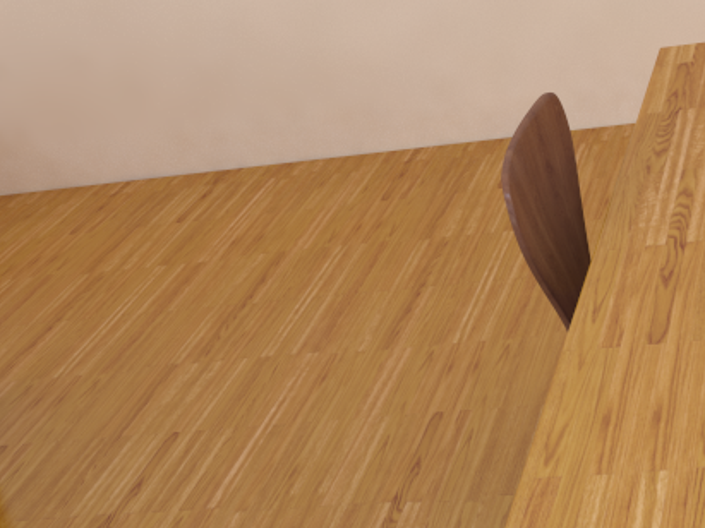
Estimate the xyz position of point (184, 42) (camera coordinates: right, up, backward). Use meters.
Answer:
(-0.47, 0.63, -4.35)

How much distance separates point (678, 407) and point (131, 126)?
3.28 metres

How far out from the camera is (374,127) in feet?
14.1

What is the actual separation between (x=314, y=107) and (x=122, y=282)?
831 millimetres

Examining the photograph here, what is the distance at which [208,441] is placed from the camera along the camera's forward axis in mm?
2933

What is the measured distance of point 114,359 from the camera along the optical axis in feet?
11.1

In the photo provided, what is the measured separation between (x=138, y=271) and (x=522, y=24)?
119cm

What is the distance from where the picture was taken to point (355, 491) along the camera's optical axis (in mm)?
2636

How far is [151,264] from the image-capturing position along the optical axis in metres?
3.88

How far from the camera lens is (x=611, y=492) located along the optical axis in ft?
4.32

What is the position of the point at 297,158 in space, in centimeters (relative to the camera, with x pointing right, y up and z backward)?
(-16, 30, -441)

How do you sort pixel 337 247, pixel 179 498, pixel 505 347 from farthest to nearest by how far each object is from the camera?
pixel 337 247 > pixel 505 347 > pixel 179 498

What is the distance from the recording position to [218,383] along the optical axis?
3158 mm

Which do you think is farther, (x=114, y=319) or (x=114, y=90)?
(x=114, y=90)

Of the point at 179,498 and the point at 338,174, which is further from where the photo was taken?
the point at 338,174

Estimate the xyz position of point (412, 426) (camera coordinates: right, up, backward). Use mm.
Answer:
(111, -292, -2797)

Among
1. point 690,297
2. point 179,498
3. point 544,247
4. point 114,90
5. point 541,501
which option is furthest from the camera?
point 114,90

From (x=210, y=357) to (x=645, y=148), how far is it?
4.69 ft

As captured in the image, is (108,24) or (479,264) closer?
(479,264)

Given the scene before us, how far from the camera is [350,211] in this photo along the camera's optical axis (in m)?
3.92

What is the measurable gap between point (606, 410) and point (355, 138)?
2.93m

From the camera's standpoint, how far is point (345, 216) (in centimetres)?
389

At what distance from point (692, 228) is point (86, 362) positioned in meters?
1.90
